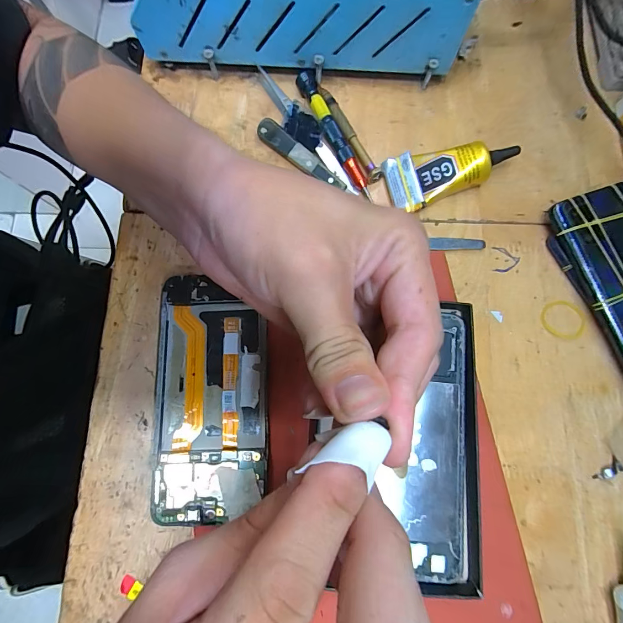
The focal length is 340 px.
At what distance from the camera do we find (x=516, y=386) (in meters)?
0.234

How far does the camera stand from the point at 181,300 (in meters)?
0.236

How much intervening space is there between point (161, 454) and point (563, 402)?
27.0 centimetres

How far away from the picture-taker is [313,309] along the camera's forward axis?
0.113 m

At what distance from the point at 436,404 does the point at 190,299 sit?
178 millimetres

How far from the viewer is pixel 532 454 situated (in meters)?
0.225

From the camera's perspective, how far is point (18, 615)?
35.45 inches

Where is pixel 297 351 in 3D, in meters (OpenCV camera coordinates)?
(-0.009, 0.027, 0.225)

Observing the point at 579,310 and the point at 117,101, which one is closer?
the point at 117,101

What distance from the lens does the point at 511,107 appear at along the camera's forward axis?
0.899 ft

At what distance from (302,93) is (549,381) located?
0.290m

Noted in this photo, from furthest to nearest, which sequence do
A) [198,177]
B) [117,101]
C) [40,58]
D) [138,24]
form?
1. [138,24]
2. [40,58]
3. [117,101]
4. [198,177]

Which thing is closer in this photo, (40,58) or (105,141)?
(105,141)

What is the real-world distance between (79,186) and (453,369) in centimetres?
44.9

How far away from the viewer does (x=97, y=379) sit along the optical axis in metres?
0.238

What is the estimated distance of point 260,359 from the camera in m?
0.229

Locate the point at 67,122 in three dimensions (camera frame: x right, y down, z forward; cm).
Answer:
(-15.5, -12.0, 21.4)

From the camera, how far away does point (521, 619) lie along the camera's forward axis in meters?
0.201

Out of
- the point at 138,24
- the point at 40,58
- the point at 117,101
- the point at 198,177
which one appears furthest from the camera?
the point at 138,24

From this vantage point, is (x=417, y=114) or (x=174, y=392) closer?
(x=174, y=392)

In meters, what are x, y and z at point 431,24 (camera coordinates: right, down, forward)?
(0.082, -0.196, 0.230)

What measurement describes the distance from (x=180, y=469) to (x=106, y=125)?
0.697 feet

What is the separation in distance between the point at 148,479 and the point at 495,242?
11.69 inches
